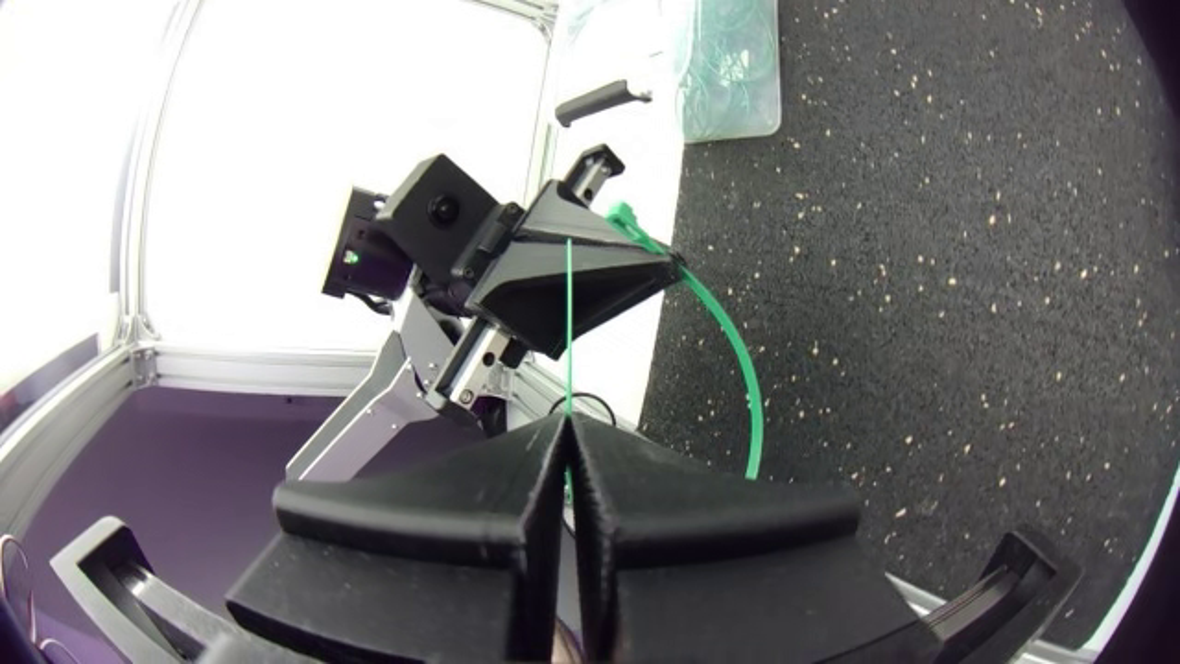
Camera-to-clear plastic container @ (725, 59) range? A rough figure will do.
It's roughly 36 cm from the lens.

